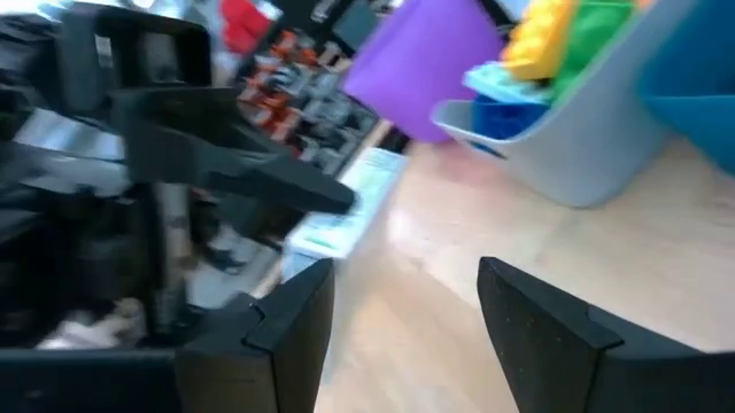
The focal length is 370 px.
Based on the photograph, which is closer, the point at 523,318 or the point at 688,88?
the point at 523,318

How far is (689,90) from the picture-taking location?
0.623 ft

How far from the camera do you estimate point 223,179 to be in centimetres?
13.3

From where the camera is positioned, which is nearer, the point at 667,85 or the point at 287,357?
the point at 287,357

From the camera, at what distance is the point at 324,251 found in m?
0.132

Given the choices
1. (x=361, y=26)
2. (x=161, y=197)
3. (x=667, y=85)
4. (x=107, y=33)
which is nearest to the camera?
(x=107, y=33)

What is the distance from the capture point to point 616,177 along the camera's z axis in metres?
0.230

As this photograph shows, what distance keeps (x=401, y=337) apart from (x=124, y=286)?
21.1 cm

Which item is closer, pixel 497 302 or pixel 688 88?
pixel 497 302

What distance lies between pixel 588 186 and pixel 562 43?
0.305 ft

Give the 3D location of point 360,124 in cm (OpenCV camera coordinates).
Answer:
(-5.9, -48.9, 218.4)

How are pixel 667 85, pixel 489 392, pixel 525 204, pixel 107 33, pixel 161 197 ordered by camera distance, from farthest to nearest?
pixel 525 204 → pixel 489 392 → pixel 667 85 → pixel 161 197 → pixel 107 33

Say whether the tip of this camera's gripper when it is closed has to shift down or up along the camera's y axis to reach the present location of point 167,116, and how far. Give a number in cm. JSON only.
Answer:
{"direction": "up", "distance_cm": 5.0}

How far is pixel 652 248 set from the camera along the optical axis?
0.647 feet

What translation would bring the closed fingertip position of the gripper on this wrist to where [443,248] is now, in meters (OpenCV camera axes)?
(0.055, 0.018, 0.224)

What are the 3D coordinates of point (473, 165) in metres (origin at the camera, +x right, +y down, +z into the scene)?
(0.104, -0.042, 0.374)

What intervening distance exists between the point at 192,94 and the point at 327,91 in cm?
209.0

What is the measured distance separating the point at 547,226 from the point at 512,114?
0.082 m

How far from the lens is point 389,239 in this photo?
415 mm

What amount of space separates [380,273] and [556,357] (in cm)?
32.4

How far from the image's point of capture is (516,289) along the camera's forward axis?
82 millimetres

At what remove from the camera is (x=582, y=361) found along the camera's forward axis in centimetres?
6.1

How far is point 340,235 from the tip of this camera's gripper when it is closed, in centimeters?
3.4

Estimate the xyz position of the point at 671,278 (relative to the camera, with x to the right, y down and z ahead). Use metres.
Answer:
(0.149, 0.035, 0.182)

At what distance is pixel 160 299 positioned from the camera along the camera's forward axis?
172mm

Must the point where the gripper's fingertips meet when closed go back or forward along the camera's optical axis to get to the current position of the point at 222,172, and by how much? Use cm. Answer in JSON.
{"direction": "forward", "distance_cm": 2.3}

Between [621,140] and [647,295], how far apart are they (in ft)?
0.294
